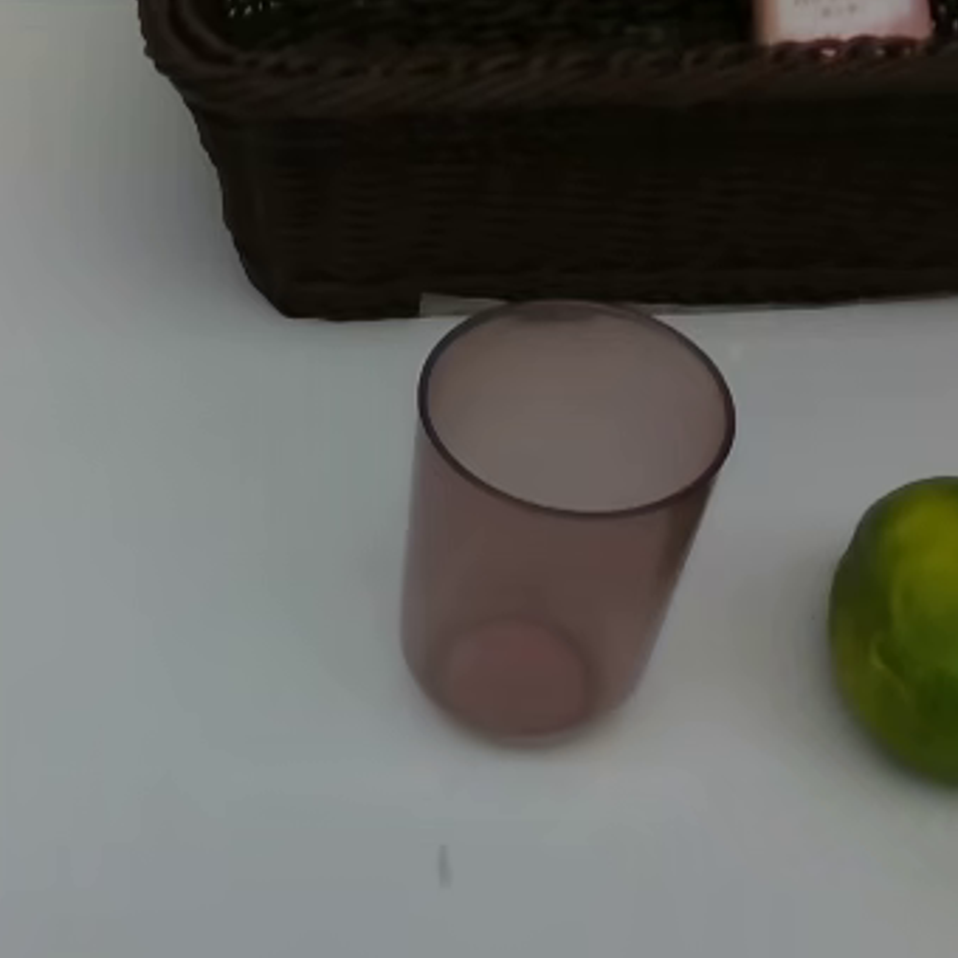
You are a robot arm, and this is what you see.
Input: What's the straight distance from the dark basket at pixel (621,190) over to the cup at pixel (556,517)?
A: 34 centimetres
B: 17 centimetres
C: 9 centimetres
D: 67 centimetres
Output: B: 17 centimetres
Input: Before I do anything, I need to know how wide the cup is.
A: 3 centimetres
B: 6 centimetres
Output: B: 6 centimetres
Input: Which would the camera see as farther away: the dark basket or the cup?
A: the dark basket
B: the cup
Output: A: the dark basket
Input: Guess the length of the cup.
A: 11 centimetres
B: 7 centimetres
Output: A: 11 centimetres
